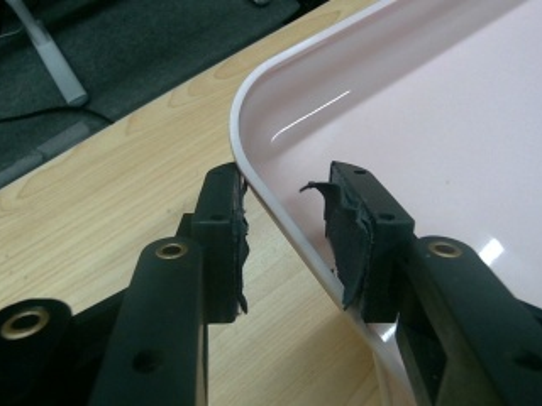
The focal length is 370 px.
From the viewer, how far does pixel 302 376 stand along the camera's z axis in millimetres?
200

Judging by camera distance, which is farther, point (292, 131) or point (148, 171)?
point (148, 171)

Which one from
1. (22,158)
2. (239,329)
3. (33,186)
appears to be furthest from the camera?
(22,158)

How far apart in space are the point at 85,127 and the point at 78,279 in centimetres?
108.8

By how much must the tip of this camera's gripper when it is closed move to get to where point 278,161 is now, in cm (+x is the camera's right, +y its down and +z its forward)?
(0.1, -1.1, 3.3)

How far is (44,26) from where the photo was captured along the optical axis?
1.312 metres

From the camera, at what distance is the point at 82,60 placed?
51.75 inches

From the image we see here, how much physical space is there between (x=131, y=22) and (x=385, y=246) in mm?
1601

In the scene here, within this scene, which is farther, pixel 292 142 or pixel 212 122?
pixel 212 122

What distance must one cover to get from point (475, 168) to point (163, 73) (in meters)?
1.278

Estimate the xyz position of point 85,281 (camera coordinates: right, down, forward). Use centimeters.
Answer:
(-11.9, 5.1, 23.2)

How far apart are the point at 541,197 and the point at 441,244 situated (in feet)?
0.314

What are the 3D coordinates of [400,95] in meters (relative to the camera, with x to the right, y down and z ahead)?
(0.055, -0.045, 0.156)

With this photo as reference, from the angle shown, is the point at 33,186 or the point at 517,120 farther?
the point at 33,186

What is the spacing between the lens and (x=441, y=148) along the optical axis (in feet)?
0.492

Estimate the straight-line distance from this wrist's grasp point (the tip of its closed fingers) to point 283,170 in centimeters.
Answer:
3.3

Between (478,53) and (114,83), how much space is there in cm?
130.4

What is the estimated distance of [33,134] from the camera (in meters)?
1.163

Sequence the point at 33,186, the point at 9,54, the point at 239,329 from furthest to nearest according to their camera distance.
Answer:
1. the point at 9,54
2. the point at 33,186
3. the point at 239,329

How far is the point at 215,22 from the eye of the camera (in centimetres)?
136.6

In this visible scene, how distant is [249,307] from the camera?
220 millimetres

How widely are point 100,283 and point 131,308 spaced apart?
0.195m

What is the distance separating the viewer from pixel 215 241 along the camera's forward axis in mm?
82

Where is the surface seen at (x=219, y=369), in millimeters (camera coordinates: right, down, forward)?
(-29, 93, 203)

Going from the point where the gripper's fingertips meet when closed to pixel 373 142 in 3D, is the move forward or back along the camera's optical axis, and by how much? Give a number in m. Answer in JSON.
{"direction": "forward", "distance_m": 0.040}

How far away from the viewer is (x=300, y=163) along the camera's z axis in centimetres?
14.2

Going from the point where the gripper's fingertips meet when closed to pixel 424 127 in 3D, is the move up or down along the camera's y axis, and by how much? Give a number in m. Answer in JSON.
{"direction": "up", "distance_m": 0.027}
